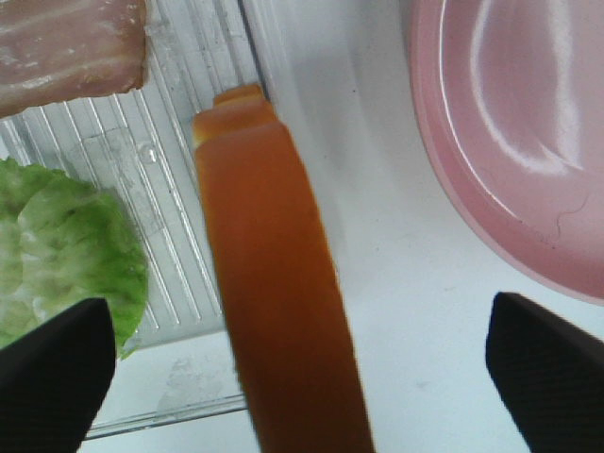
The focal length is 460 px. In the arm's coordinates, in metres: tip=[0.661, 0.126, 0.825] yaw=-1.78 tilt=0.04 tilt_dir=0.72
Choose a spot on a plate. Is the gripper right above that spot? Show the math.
Plate: pixel (508, 71)
Where the gripper would land: (304, 208)
Gap right in the image ≈ 0.078 m
Gap up in the image ≈ 0.061 m
Image right, in the arm's axes = (cos(yaw), sin(yaw)) = (cos(-1.78), sin(-1.78)) = (-0.208, -0.978)
Image up, in the arm's axes = (-sin(yaw), cos(yaw)) = (0.978, -0.208)
Move = gap right × image right + gap up × image up = 0.078 × (-0.208, -0.978) + 0.061 × (0.978, -0.208) = (0.043, -0.089) m
Target = tip + move = (0.661, 0.126) + (0.043, -0.089) = (0.704, 0.037) m
Distance to move = √(0.043² + (-0.089)²) = 0.099 m
Lined up (within 0.02 m)? 0.099 ≥ 0.02, so no
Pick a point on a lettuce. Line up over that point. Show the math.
Lettuce: pixel (70, 244)
Where the gripper would land: (304, 208)
Gap right in the image ≈ -0.101 m
Gap up in the image ≈ -0.016 m
Image right, in the arm's axes = (cos(yaw), sin(yaw)) = (cos(-1.78), sin(-1.78)) = (-0.208, -0.978)
Image up, in the arm's axes = (-sin(yaw), cos(yaw)) = (0.978, -0.208)
Move = gap right × image right + gap up × image up = -0.101 × (-0.208, -0.978) + (-0.016) × (0.978, -0.208) = (0.005, 0.102) m
Target = tip + move = (0.661, 0.126) + (0.005, 0.102) = (0.666, 0.228) m
Distance to move = √(0.005² + 0.102²) = 0.102 m
Already lined up (within 0.02 m)? 0.102 ≥ 0.02, so no
